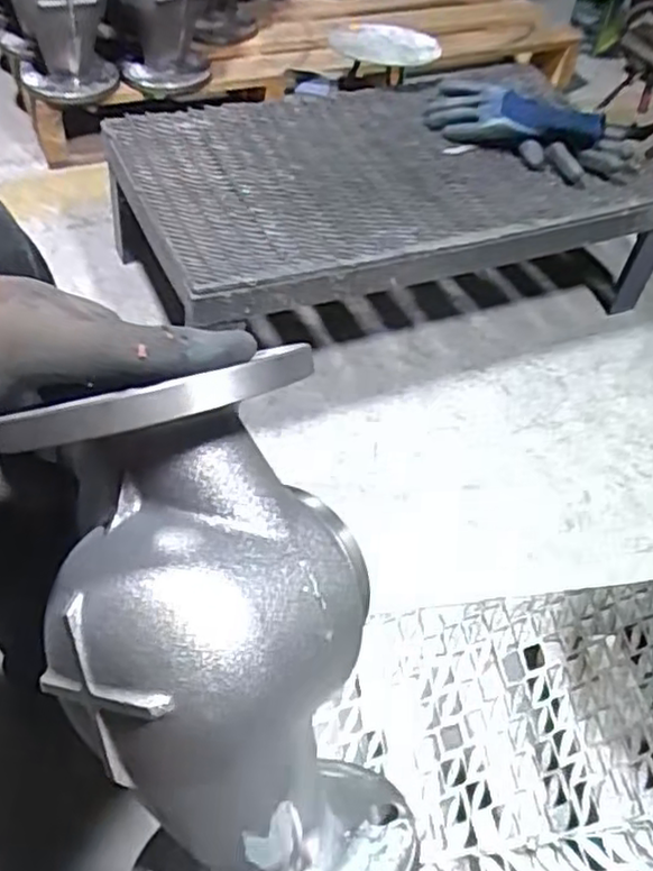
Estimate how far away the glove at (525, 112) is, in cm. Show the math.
Opposite edges: (425, 109), (605, 128)
True size ~ 25.3 cm
Size in pixels = sqrt((605 - 425)**2 + (128 - 109)**2) = 181 px
Focal length ~ 750 px
Distance from the camera = focal length * true size / size in pixels = 750 * 25.3 / 181 = 104.8 cm
